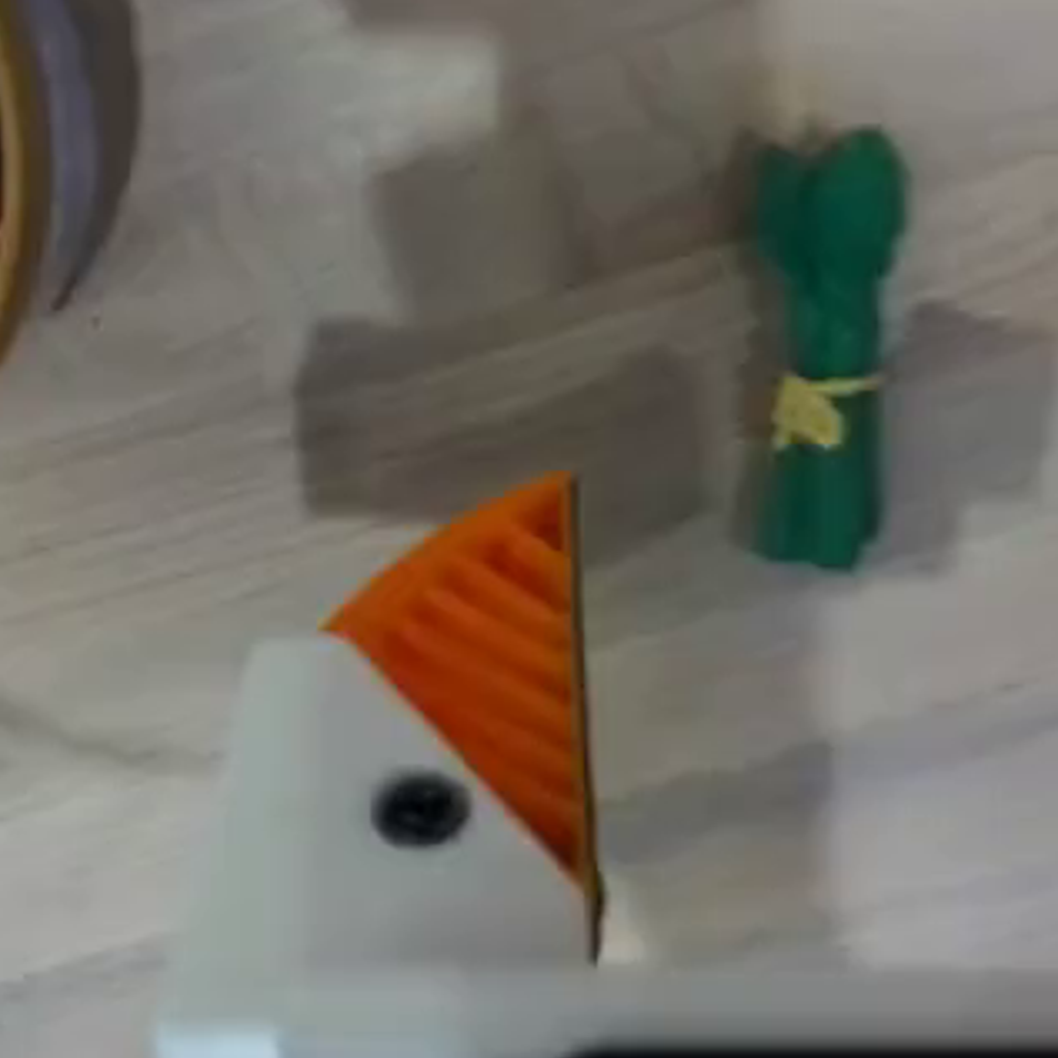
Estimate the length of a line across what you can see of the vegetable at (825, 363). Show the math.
Real span ~ 9.8 cm
Opposite edges: (823, 569), (828, 135)
Span in pixels = sqrt((828 - 823)**2 + (569 - 135)**2) = 434 px
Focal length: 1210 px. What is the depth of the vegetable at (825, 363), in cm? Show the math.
Distance from the camera = focal length * real span / span in pixels = 1210 * 9.8 / 434 = 27.3 cm
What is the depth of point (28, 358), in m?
0.280
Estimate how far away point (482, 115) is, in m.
0.278
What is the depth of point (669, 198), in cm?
28.6
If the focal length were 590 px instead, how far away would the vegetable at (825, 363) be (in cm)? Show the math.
Distance from the camera = focal length * real span / span in pixels = 590 * 9.8 / 434 = 13.3 cm
